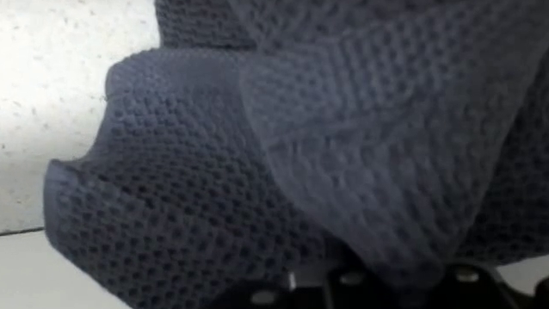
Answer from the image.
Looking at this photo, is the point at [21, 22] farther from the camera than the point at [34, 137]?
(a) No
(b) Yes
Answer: a
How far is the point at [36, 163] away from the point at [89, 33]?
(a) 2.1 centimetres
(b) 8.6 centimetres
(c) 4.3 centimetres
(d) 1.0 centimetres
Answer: b
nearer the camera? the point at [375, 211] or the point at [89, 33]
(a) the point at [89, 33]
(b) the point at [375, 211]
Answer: b
